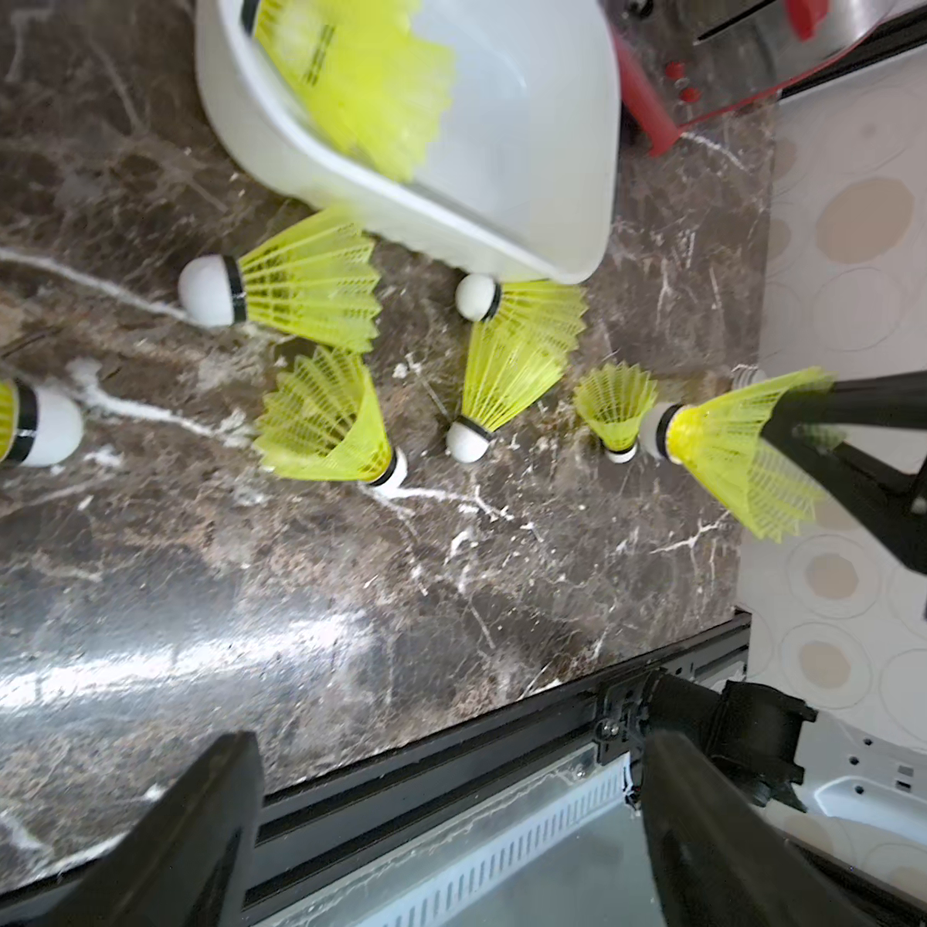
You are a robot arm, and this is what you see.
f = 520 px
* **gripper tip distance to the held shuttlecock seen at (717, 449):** 0.178m
